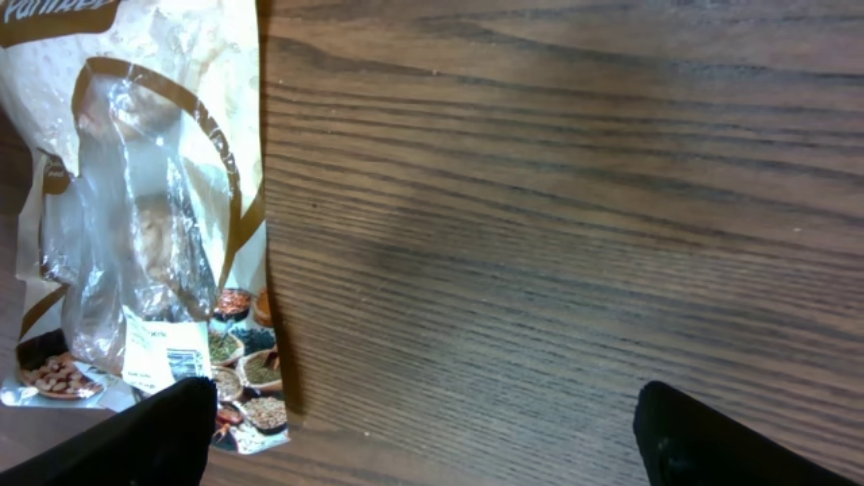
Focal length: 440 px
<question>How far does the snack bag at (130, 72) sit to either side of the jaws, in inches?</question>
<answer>4.0in to the left</answer>
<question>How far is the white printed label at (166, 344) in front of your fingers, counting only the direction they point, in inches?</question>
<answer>Approx. 2.7in</answer>
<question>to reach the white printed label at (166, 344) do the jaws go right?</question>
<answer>No</answer>
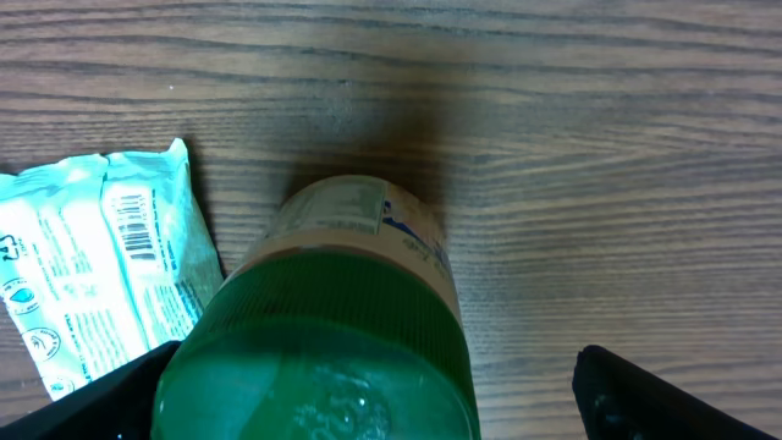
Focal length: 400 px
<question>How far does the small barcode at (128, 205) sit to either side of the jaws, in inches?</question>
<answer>3.5in to the left</answer>
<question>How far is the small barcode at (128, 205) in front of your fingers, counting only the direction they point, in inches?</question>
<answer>Approx. 2.0in</answer>
